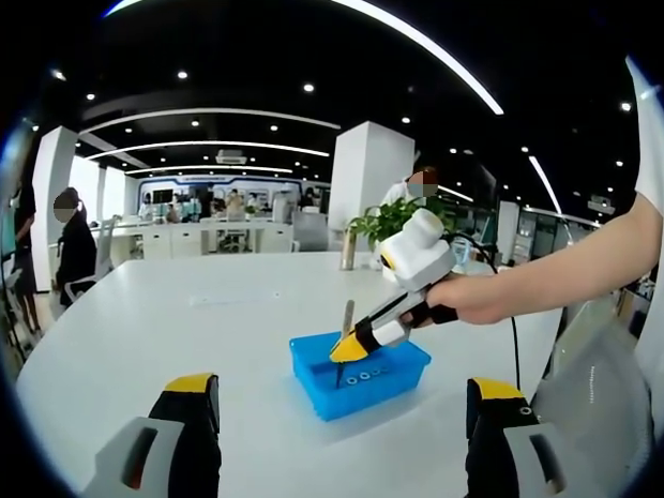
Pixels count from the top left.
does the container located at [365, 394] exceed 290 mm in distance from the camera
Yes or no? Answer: No.
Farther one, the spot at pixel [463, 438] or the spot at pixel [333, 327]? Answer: The spot at pixel [333, 327].
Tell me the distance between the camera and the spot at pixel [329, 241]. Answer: About 3005 mm.
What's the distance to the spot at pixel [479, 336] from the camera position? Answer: About 408 mm.
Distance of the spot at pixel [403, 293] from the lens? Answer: About 267 mm.
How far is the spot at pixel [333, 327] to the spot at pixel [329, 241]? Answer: About 2570 mm.
